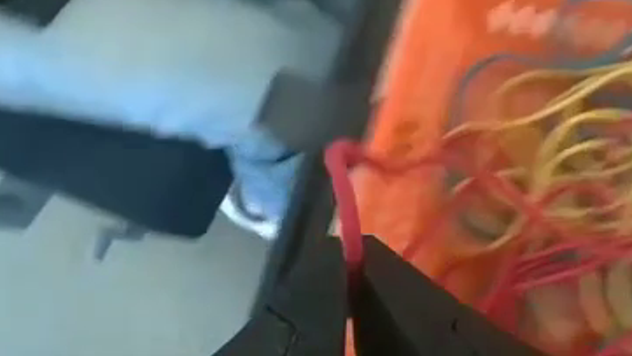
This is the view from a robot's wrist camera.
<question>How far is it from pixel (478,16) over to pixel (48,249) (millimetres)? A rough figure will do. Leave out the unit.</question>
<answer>1005</answer>
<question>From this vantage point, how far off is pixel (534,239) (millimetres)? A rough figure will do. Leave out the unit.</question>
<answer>189</answer>
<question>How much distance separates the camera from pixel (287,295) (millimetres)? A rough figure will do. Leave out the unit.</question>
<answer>79</answer>
